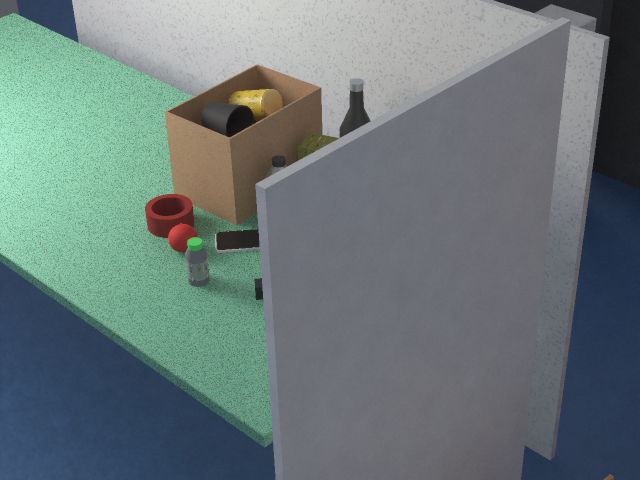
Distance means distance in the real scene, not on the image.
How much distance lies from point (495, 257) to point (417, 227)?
314 mm

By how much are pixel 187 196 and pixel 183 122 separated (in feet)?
0.647

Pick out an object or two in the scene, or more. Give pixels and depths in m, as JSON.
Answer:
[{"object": "bottle", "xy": [197, 263], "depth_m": 2.272}, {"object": "cup", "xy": [227, 118], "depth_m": 2.442}]

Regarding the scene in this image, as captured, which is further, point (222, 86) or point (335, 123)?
point (335, 123)

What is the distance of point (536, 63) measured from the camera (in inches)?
79.81

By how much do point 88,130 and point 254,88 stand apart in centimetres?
48.3

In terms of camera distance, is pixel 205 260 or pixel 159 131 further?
pixel 159 131

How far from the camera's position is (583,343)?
10.998 ft

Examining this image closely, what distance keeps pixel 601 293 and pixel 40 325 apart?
1.768 m

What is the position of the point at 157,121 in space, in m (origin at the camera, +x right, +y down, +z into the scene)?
(-0.420, -0.307, 2.896)

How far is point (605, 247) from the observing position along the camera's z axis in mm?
3756

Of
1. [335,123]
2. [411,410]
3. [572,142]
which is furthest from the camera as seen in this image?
[335,123]

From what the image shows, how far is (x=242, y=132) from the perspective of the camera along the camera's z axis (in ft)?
7.833

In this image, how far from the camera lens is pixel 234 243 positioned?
7.928ft

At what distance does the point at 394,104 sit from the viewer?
9.175 feet

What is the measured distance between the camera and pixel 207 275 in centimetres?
230.4

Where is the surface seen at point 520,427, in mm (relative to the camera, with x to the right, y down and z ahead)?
(469, 439, 2618)

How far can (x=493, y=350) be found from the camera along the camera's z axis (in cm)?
235.4
